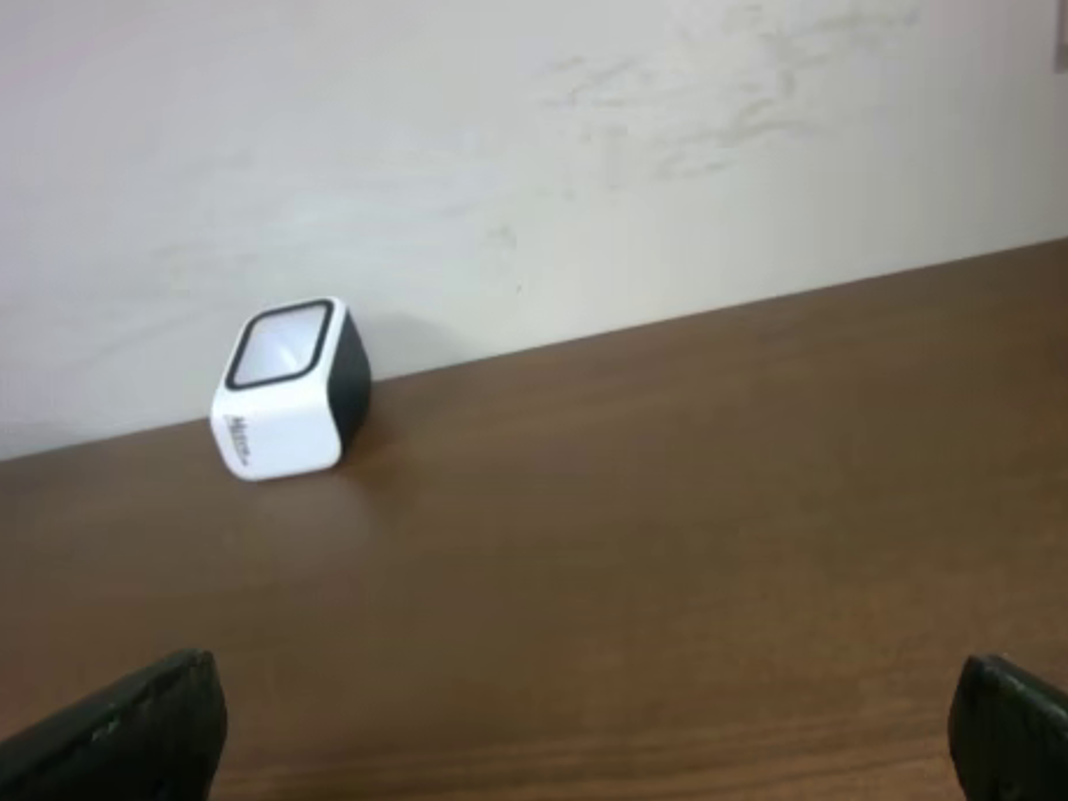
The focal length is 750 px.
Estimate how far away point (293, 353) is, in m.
0.54
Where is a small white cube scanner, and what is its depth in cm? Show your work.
Pixel: (290, 406)
Opposite edges: (214, 405), (369, 374)
Apparent size = √((369 - 214)² + (405 - 374)²) = 158 px
True size ≈ 11.4 cm
Distance = focal length · true size / apparent size = 750 · 11.4 / 158 = 54.1 cm
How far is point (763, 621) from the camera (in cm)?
32.0
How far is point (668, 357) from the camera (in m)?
0.56
